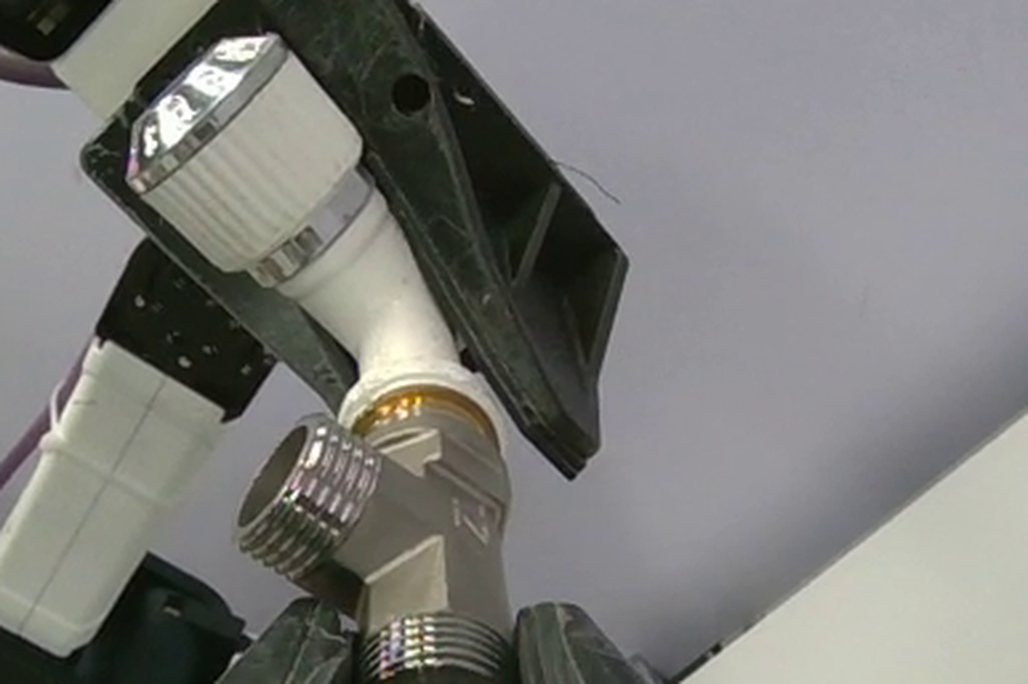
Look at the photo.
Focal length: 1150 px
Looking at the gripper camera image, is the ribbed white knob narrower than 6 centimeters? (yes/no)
Yes
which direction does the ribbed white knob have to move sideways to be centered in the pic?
right
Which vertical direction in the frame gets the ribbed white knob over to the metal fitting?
down
